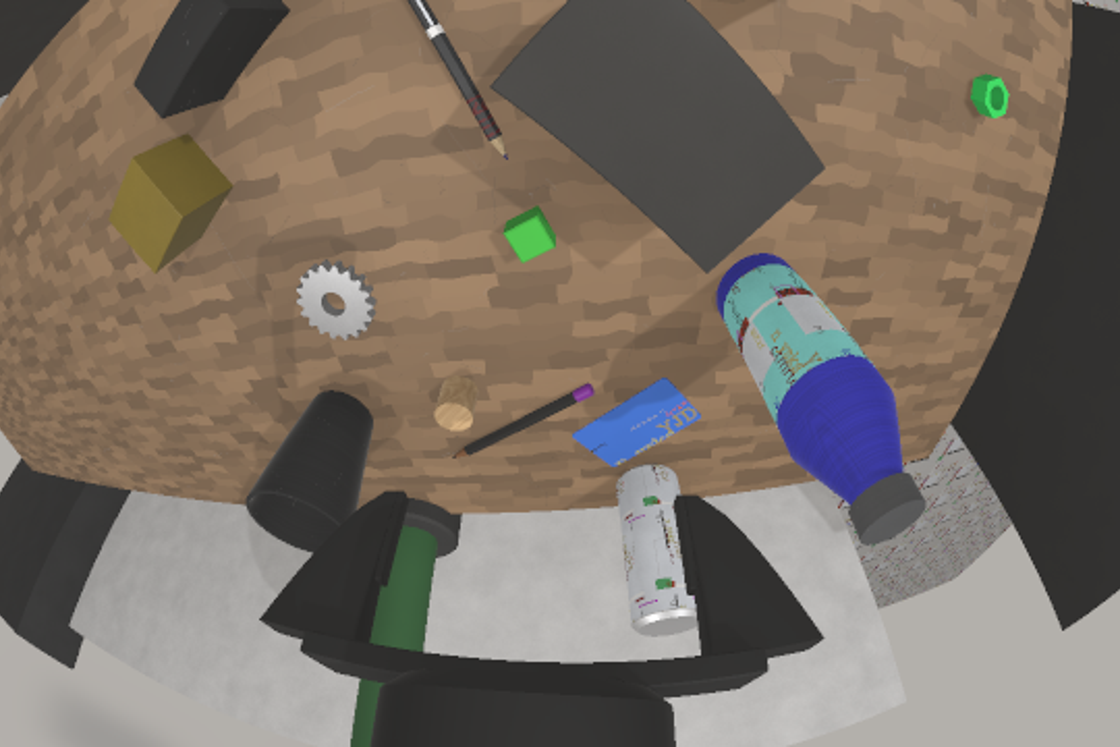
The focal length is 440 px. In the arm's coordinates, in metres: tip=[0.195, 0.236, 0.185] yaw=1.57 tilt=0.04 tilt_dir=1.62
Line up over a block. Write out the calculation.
Block: at (529, 235)
Spot straight below the gripper: (545, 251)
Offset right in the image ≈ -0.007 m
Offset up in the image ≈ 0.017 m
Image right, in the arm's axes = (cos(yaw), sin(yaw)) = (cos(1.57), sin(1.57)) = (0.001, 1.000)
Image up, in the arm's axes = (-sin(yaw), cos(yaw)) = (-1.000, 0.001)
Move = offset right × image right + offset up × image up = -0.007 × (0.001, 1.000) + 0.017 × (-1.000, 0.001) = (-0.017, -0.007) m
Target = tip + move = (0.195, 0.236) + (-0.017, -0.007) = (0.178, 0.229) m
Distance to move = √((-0.017)² + (-0.007)²) = 0.018 m
Lined up to begin with (within 0.02 m)? 0.018 < 0.02, so yes
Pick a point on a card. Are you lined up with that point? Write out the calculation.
Card: at (637, 424)
Spot straight below the gripper: (545, 251)
Offset right in the image ≈ 0.063 m
Offset up in the image ≈ -0.139 m
Image right, in the arm's axes = (cos(yaw), sin(yaw)) = (cos(1.57), sin(1.57)) = (0.001, 1.000)
Image up, in the arm's axes = (-sin(yaw), cos(yaw)) = (-1.000, 0.001)
Move = offset right × image right + offset up × image up = 0.063 × (0.001, 1.000) + (-0.139) × (-1.000, 0.001) = (0.139, 0.063) m
Target = tip + move = (0.195, 0.236) + (0.139, 0.063) = (0.334, 0.299) m
Distance to move = √(0.139² + 0.063²) = 0.153 m
Lined up (within 0.02 m)? 0.153 ≥ 0.02, so no
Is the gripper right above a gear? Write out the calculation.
Gear: at (343, 287)
Spot straight below the gripper: (545, 251)
Offset right in the image ≈ -0.122 m
Offset up in the image ≈ -0.011 m
Image right, in the arm's axes = (cos(yaw), sin(yaw)) = (cos(1.57), sin(1.57)) = (0.001, 1.000)
Image up, in the arm's axes = (-sin(yaw), cos(yaw)) = (-1.000, 0.001)
Move = offset right × image right + offset up × image up = -0.122 × (0.001, 1.000) + (-0.011) × (-1.000, 0.001) = (0.011, -0.122) m
Target = tip + move = (0.195, 0.236) + (0.011, -0.122) = (0.206, 0.114) m
Distance to move = √(0.011² + (-0.122)²) = 0.122 m
Lined up (within 0.02 m)? 0.122 ≥ 0.02, so no
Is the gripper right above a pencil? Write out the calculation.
Pencil: at (459, 73)
Spot straight below the gripper: (545, 251)
Offset right in the image ≈ -0.037 m
Offset up in the image ≈ 0.100 m
Image right, in the arm's axes = (cos(yaw), sin(yaw)) = (cos(1.57), sin(1.57)) = (0.001, 1.000)
Image up, in the arm's axes = (-sin(yaw), cos(yaw)) = (-1.000, 0.001)
Move = offset right × image right + offset up × image up = -0.037 × (0.001, 1.000) + 0.100 × (-1.000, 0.001) = (-0.100, -0.037) m
Target = tip + move = (0.195, 0.236) + (-0.100, -0.037) = (0.095, 0.199) m
Distance to move = √((-0.100)² + (-0.037)²) = 0.107 m
Lined up (within 0.02 m)? 0.107 ≥ 0.02, so no
